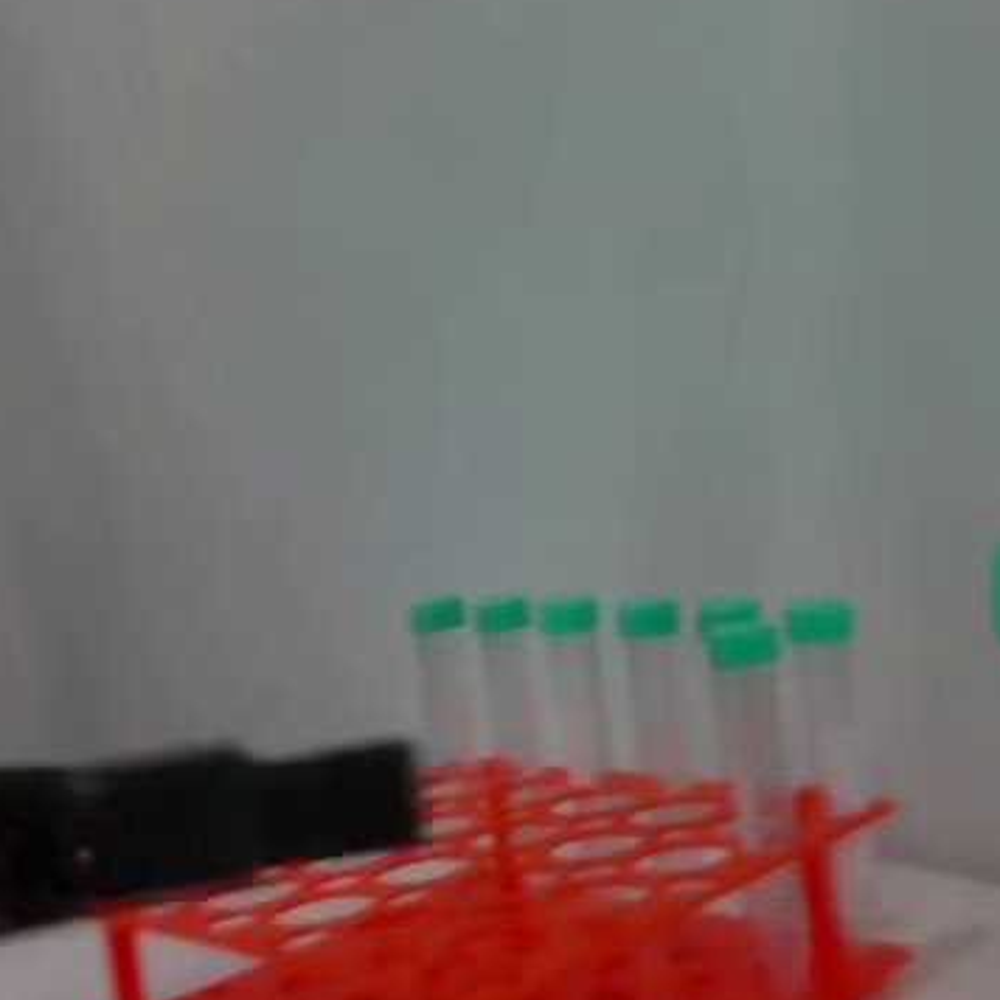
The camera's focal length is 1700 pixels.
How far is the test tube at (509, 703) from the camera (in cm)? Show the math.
Physical span ≈ 6.5 cm
Edge pixels: (501, 596), (514, 764)
Span in pixels = √((514 − 501)² + (764 − 596)²) = 169 px
Distance = focal length × physical span ÷ span in pixels = 1700 × 6.5 ÷ 169 = 65.4 cm
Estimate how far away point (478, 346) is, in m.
0.793
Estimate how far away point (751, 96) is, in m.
0.664
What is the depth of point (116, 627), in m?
1.077
